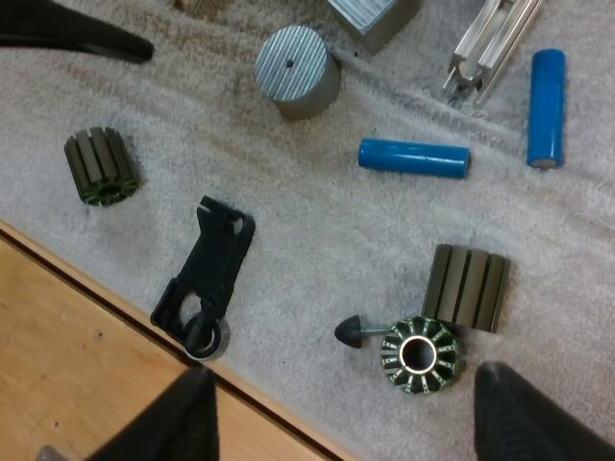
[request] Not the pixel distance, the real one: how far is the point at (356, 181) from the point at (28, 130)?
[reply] 27.8 cm
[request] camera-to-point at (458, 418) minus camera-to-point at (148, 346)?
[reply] -7.3 cm
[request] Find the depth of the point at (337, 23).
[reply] 39.3 cm
